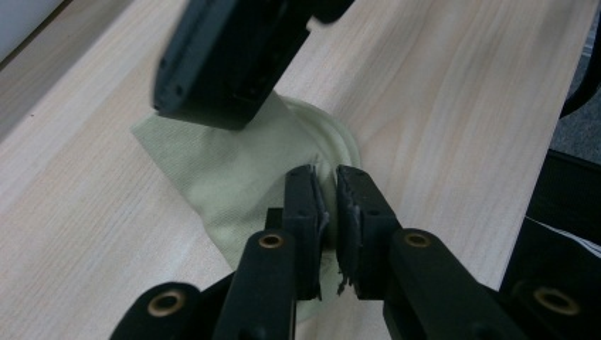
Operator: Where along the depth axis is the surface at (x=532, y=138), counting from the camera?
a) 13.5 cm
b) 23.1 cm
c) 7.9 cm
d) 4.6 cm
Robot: a) 13.5 cm
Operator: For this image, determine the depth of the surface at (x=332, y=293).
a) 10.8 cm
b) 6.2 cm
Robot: a) 10.8 cm
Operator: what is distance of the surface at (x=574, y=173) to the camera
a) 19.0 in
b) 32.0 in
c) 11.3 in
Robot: c) 11.3 in
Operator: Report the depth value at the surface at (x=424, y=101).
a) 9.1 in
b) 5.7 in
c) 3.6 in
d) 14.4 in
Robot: b) 5.7 in
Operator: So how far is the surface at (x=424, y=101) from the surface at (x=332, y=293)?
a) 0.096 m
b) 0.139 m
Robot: a) 0.096 m
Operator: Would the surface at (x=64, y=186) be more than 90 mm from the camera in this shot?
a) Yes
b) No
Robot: a) Yes
